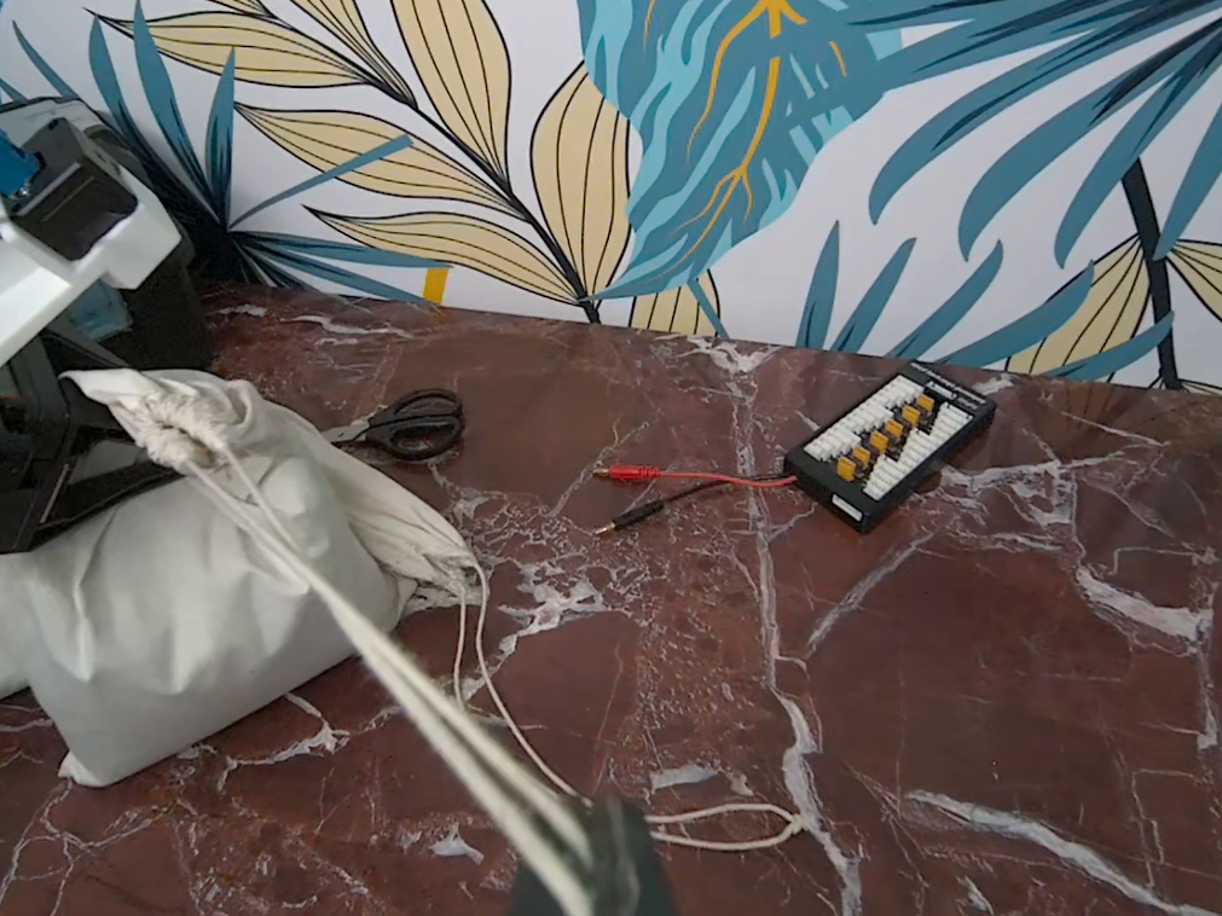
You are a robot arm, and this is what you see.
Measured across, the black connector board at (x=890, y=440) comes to 67 millimeters.
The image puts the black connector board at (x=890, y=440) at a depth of 546 millimeters.
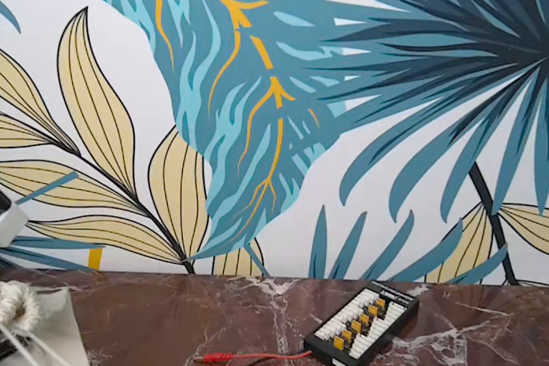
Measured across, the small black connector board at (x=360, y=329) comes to 69 millimeters.
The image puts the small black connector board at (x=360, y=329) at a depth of 584 millimeters.
